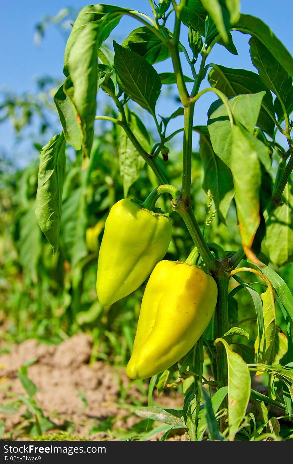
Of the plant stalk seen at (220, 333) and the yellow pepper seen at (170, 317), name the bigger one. The plant stalk
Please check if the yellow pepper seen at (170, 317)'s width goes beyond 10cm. No
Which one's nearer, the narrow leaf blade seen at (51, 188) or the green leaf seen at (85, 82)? The green leaf
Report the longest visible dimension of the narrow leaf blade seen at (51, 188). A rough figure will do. 11cm
